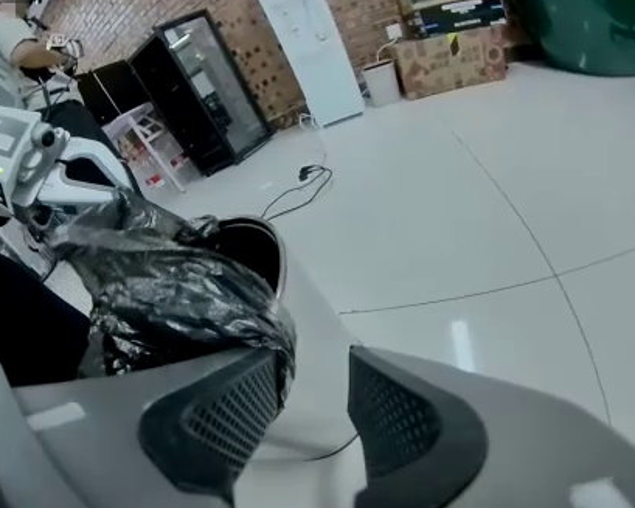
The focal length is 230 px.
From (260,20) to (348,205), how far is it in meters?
1.55

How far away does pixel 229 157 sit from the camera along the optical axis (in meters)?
1.54

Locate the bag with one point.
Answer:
(185, 294)

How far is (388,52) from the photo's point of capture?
1.16m

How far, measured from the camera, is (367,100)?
4.534 ft

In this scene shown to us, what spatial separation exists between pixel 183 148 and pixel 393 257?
5.751ft

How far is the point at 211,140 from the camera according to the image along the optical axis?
1.45 metres

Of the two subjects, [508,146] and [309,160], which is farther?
[309,160]

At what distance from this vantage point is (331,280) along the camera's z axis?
546mm

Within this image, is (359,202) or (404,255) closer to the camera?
(404,255)

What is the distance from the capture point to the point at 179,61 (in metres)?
1.05

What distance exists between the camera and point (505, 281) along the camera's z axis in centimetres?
36.7

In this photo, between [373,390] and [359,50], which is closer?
[373,390]

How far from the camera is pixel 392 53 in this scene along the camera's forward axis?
1064 millimetres

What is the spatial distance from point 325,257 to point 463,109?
949mm

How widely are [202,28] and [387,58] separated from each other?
4.176ft

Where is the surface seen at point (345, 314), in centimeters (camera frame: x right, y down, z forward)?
(5.7, 12.4, 47.2)

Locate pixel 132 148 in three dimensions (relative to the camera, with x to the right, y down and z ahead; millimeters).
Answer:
(-1512, -829, 1487)
